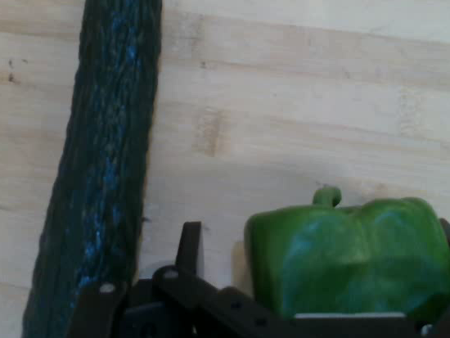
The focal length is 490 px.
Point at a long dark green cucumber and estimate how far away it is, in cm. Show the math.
Location: (103, 159)
Endpoints: (65, 145), (147, 161)
Span in the image = √((147 - 65)² + (161 - 145)²) = 84 px
Physical span ≈ 3.3 cm
Depth = focal length × physical span / span in the image = 490 × 3.3 / 84 = 19.2 cm
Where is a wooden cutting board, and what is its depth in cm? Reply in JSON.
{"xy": [324, 78], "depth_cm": 22.7}
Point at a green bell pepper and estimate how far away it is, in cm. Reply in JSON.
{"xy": [352, 252], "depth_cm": 14.3}
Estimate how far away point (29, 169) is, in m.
0.228
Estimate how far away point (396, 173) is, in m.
0.210
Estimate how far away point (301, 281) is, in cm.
14.0
